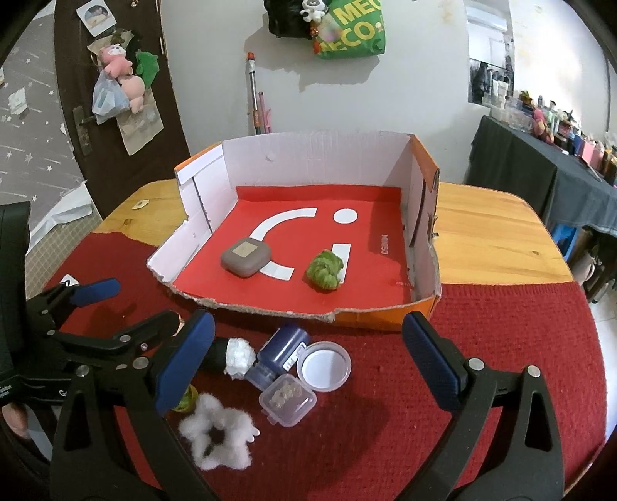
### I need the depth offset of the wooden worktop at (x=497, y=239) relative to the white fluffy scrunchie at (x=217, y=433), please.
~13.1 centimeters

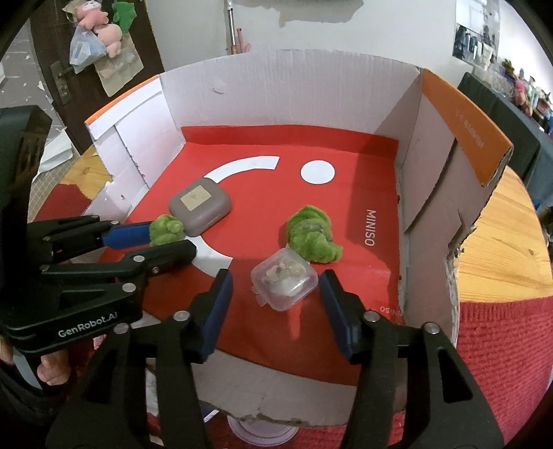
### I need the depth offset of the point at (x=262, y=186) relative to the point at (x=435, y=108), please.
~9.5 centimeters

